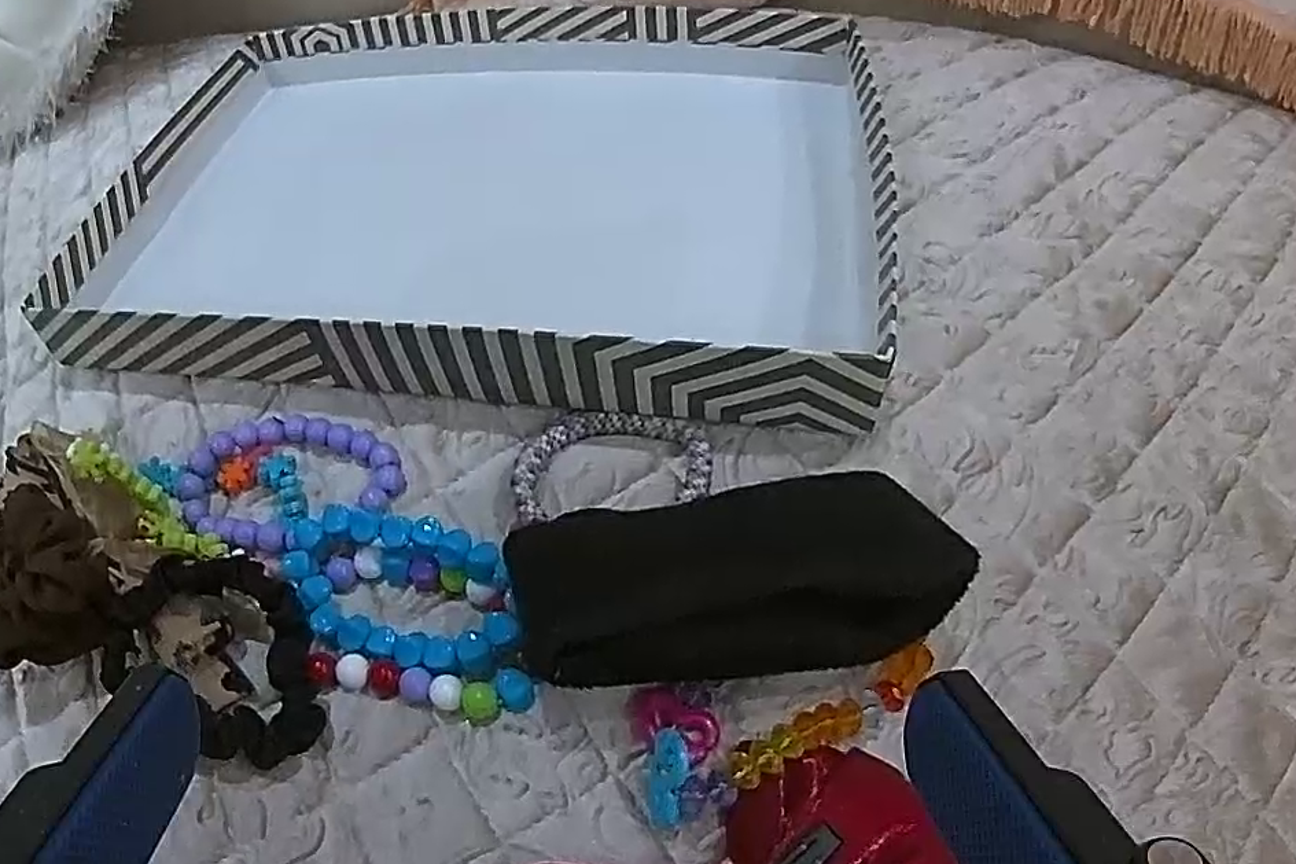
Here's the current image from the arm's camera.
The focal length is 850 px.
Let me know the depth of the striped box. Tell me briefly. About 24.5 centimeters.
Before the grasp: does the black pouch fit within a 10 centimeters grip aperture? yep
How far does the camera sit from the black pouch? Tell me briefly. Roughly 18.1 centimeters from the viewpoint.
